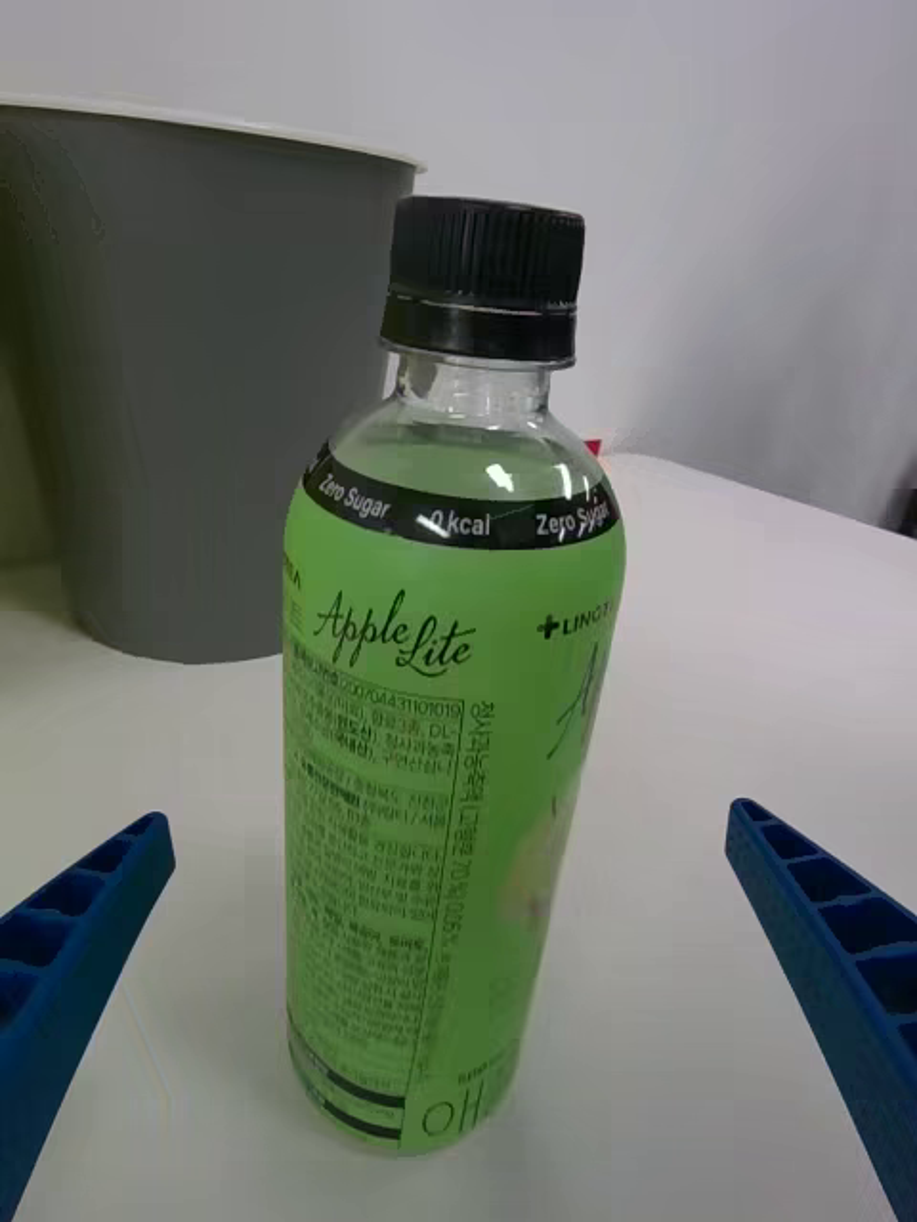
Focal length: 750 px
To grasp the bottle, the gripper must open about 5.8 cm.
